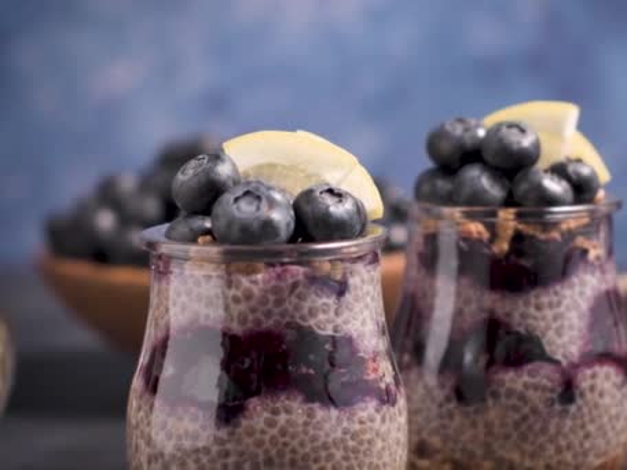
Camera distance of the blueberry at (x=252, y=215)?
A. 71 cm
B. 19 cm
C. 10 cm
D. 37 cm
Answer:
D
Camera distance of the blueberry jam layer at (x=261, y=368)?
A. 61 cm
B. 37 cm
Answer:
B
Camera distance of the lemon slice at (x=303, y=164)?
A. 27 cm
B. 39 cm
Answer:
B
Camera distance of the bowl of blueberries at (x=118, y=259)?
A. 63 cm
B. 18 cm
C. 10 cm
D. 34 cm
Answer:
A
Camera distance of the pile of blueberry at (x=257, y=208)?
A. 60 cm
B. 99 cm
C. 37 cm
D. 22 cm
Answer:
C
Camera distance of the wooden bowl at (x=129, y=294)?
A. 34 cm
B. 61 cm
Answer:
B
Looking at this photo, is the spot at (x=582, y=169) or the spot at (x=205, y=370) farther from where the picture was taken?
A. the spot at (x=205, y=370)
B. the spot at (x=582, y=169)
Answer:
B
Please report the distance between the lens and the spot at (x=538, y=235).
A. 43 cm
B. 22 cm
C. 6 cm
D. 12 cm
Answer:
A
